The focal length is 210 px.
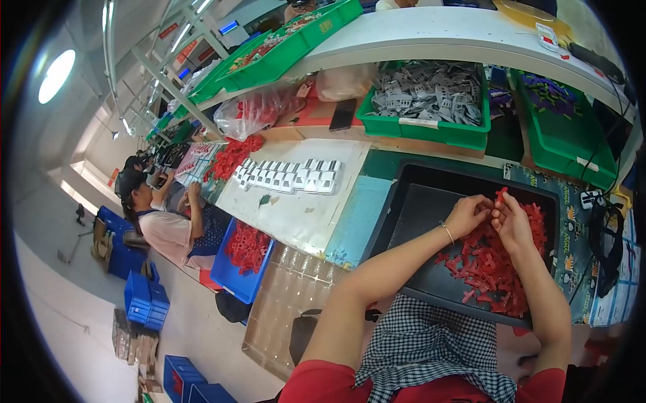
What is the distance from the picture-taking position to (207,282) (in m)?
1.103

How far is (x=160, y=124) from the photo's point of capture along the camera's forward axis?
5.014 feet

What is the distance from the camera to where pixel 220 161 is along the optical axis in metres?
1.017

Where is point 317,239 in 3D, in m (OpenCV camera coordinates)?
(-0.042, 0.122, 0.607)

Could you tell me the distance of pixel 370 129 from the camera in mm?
555

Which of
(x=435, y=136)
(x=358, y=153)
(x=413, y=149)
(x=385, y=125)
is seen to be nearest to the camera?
(x=435, y=136)

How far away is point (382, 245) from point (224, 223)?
3.346 ft

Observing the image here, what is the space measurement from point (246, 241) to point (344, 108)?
0.813m

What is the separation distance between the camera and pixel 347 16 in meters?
0.503

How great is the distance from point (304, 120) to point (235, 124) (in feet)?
1.015

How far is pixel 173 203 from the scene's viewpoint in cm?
154.5

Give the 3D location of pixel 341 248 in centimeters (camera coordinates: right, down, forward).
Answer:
(2.5, 13.8, 55.6)

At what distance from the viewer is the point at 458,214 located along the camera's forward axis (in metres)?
0.366

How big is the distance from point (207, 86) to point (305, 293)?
1.016m

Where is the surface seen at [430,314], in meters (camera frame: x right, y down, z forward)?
(0.272, 0.323, 0.460)

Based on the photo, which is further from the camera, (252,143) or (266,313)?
(252,143)

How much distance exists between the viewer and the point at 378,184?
0.603m

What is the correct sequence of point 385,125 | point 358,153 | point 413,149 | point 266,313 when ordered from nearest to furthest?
point 385,125 → point 413,149 → point 358,153 → point 266,313

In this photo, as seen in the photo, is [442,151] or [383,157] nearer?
[442,151]

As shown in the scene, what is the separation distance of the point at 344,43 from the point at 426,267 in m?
0.577

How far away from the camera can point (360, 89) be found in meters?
0.681

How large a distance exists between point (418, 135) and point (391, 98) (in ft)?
0.422

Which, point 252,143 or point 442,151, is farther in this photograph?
point 252,143
